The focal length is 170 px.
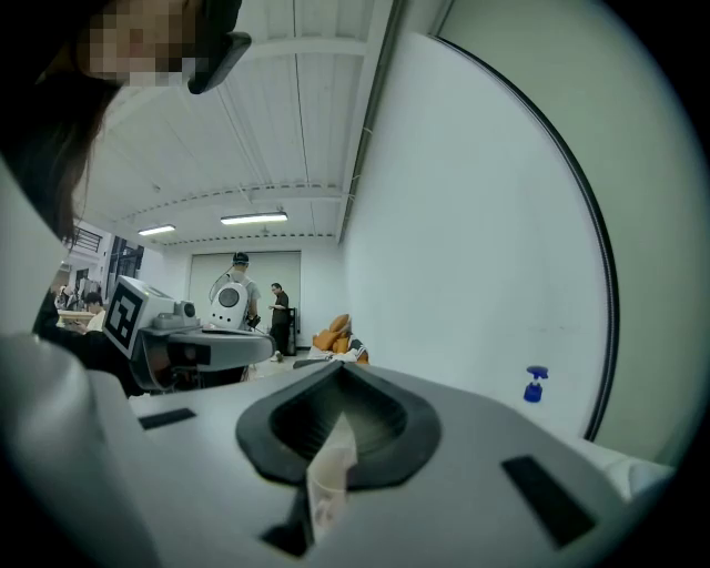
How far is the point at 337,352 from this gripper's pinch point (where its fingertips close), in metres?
2.408

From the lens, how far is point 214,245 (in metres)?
3.900

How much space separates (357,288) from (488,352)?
1974 millimetres

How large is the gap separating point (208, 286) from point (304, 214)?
11.132 feet

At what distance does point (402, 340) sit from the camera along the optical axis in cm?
90.9

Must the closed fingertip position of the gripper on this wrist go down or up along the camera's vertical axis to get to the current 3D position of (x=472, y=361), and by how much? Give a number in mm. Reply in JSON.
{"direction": "down", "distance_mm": 182}

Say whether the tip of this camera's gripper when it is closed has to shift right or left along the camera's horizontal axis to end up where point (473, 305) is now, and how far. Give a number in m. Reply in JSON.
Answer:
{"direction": "right", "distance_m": 0.374}

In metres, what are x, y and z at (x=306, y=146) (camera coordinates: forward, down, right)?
(1.640, -1.592, -0.466)

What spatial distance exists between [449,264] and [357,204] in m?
2.015

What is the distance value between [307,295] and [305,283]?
31.0cm

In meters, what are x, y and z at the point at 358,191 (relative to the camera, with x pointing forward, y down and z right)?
(2.133, -1.239, 0.174)

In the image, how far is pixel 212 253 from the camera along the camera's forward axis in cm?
393.9

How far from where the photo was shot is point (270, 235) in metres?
4.089

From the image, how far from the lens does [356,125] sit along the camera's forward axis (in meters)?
1.238

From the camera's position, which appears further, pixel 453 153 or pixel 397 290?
pixel 397 290

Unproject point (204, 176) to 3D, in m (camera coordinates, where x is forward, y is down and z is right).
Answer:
(1.752, -1.521, -2.058)

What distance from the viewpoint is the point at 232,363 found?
0.428 feet

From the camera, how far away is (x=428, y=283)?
658 mm

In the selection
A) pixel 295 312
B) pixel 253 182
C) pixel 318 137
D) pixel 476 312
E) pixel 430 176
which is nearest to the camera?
pixel 476 312

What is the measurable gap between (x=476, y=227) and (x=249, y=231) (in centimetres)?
440.6

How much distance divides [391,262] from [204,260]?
5.196 meters

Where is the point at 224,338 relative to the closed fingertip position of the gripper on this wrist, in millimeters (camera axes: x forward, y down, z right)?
(25, 1, -107)

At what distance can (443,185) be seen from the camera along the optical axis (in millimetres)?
513

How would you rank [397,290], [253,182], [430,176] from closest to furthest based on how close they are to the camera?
[430,176]
[397,290]
[253,182]

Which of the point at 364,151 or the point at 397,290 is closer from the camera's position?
the point at 397,290

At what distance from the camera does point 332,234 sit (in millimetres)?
4181
